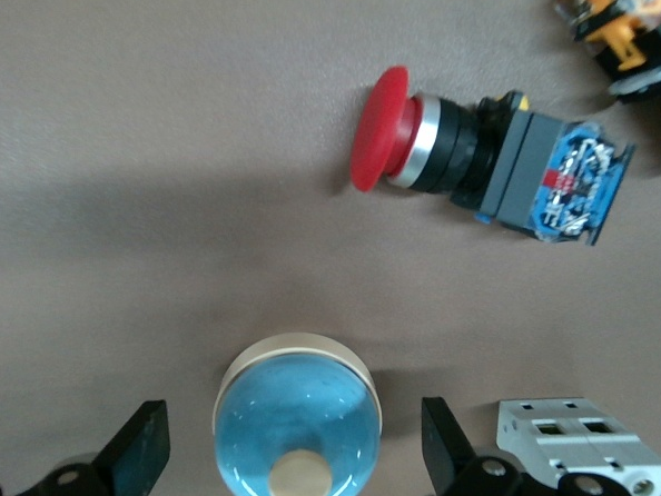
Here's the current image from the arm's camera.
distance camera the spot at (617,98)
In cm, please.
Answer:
14.6 cm
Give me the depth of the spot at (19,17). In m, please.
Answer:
0.138 m
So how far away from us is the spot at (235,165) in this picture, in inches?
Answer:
5.9 in
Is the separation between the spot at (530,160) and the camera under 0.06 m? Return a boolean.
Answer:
false
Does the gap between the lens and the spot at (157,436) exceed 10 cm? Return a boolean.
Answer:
true
